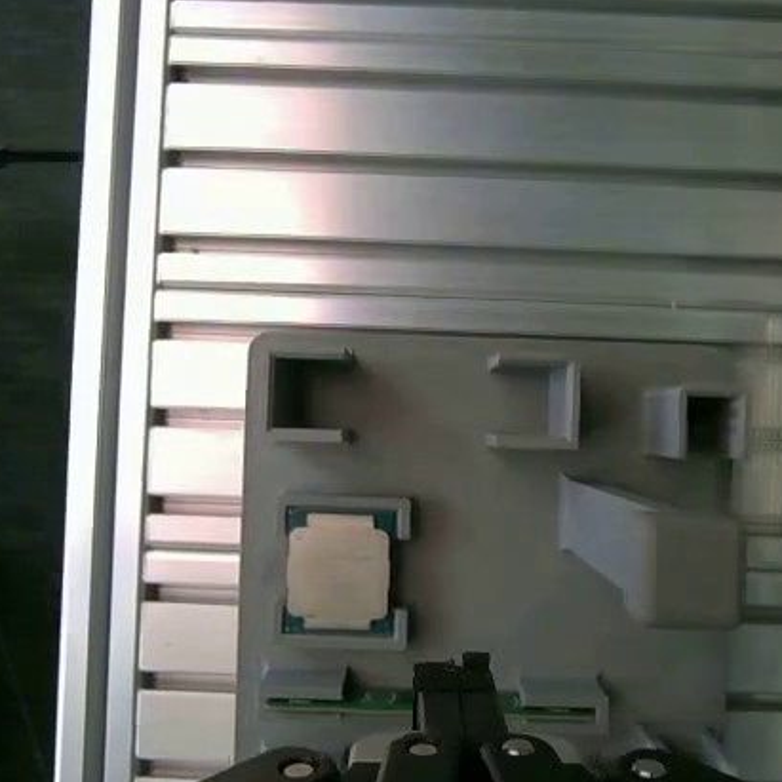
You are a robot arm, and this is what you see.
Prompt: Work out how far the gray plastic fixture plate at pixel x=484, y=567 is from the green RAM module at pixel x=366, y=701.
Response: 7.6 centimeters

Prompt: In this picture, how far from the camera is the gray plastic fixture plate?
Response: 33.5 centimeters

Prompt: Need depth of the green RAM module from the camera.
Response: 32.3 centimeters

